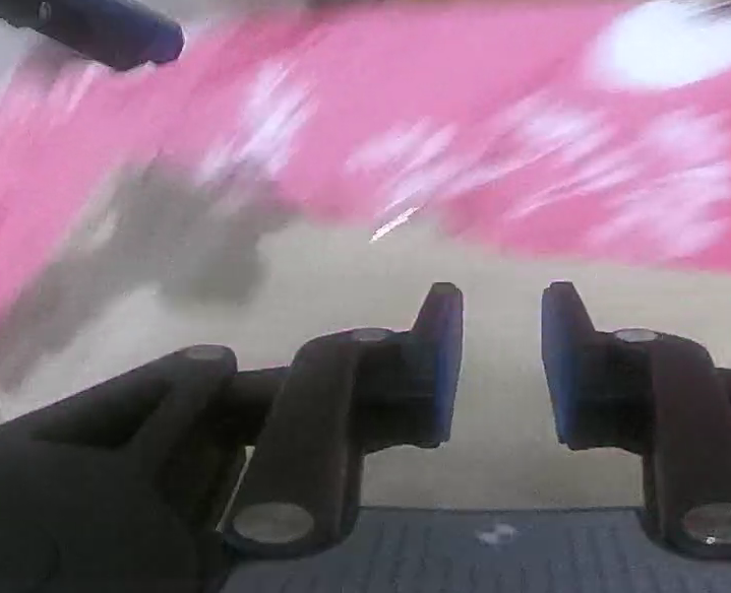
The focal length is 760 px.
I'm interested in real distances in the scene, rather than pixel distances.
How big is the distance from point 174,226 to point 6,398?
142 millimetres

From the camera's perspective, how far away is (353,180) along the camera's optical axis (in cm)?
40.1

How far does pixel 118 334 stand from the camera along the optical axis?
36.3 cm

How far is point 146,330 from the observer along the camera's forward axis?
1.155ft

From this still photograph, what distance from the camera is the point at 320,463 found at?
0.075m

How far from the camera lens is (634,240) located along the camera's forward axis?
0.946 ft

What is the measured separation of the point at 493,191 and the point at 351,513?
295 millimetres

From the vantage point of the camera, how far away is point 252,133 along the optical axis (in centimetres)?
48.5

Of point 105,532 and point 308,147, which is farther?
point 308,147

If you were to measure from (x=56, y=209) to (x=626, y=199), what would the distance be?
439 mm

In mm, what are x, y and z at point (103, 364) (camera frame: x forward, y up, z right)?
(355, -37, -128)

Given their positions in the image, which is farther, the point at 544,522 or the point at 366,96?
the point at 366,96

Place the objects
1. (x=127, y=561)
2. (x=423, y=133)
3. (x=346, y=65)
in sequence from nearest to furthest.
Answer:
(x=127, y=561) < (x=423, y=133) < (x=346, y=65)

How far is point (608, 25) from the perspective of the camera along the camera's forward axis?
37.9cm

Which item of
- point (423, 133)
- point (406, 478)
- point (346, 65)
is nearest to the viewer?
point (406, 478)

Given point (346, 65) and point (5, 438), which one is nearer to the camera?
point (5, 438)

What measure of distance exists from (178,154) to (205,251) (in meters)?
0.172

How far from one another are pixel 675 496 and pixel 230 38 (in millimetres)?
614

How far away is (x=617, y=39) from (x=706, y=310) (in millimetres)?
199

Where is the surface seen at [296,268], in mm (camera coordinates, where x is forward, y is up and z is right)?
(325, 11, -29)

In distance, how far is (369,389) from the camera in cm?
10.1

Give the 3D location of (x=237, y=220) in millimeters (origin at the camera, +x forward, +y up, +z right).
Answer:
(371, 36, -63)

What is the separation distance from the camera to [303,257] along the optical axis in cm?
32.9
